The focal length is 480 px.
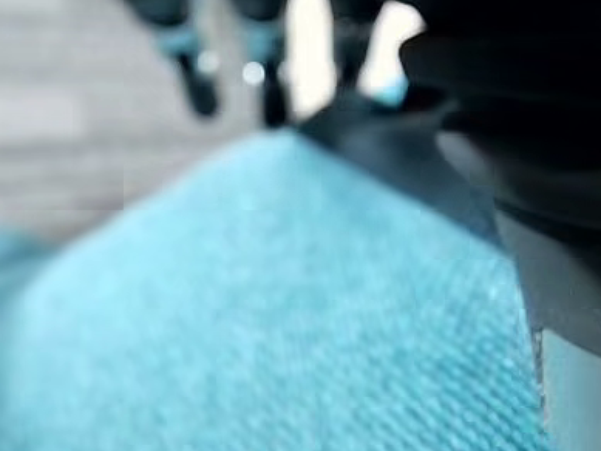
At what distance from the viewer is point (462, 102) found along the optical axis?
0.069 m

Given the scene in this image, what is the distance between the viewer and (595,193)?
0.061 m

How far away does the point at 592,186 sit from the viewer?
0.061 metres

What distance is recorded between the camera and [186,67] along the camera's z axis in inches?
5.60

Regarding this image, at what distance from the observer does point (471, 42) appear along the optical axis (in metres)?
0.062
